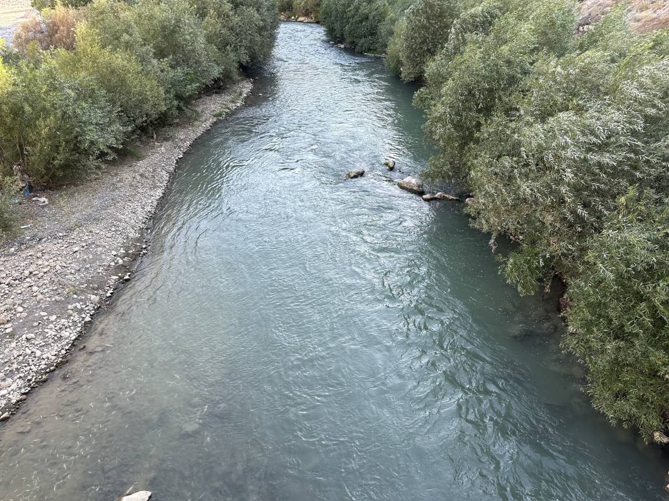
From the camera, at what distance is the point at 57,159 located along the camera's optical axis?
967 inches

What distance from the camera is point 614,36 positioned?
24750mm

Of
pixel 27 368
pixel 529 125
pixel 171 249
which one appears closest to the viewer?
pixel 27 368

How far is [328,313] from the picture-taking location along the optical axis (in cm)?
1920

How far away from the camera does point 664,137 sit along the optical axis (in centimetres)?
1436

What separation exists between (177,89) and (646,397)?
38159 millimetres

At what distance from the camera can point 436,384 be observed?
1593 centimetres

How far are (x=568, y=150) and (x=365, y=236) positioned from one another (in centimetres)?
1184

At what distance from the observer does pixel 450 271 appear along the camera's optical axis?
21625mm

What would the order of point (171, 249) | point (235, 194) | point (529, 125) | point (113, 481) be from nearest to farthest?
point (113, 481) → point (529, 125) → point (171, 249) → point (235, 194)

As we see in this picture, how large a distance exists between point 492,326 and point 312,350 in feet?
27.2

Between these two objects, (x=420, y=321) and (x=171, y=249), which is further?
(x=171, y=249)

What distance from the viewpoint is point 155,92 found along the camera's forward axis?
104ft

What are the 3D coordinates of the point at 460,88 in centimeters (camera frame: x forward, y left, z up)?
(2316, -730, 938)

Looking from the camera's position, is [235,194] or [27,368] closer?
[27,368]

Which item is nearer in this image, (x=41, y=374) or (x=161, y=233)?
(x=41, y=374)

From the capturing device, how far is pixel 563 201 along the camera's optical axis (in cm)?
1591

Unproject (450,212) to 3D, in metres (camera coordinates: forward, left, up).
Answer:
(26.36, -7.61, 2.47)

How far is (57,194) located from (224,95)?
1011 inches

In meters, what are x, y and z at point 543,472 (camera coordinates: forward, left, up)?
(13.12, -6.84, -7.28)

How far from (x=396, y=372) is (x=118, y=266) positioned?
15.8 meters

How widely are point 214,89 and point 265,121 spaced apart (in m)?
10.4

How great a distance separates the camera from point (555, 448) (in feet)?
45.1
